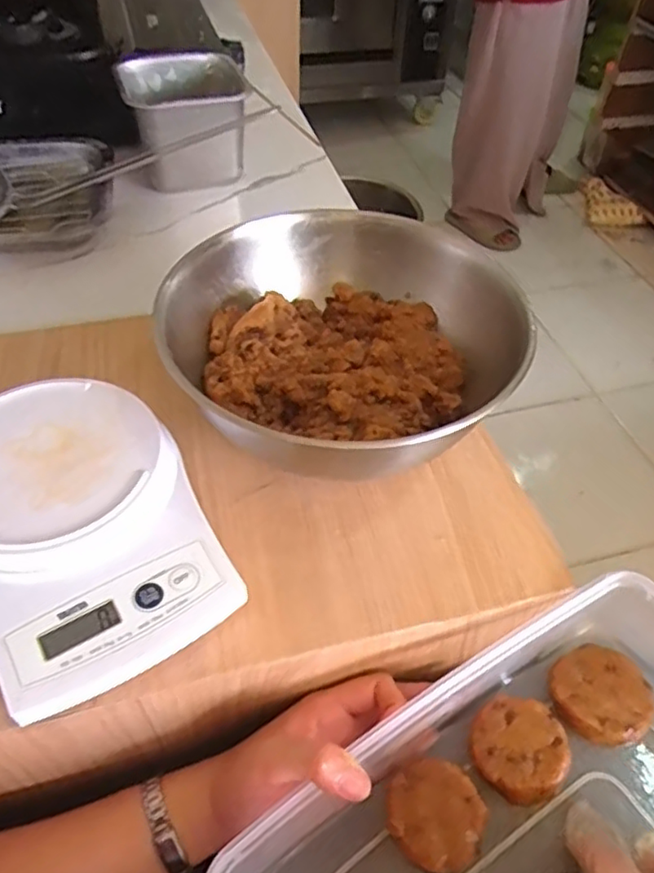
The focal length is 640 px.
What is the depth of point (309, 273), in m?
0.378
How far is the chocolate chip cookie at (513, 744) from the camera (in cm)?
36.3
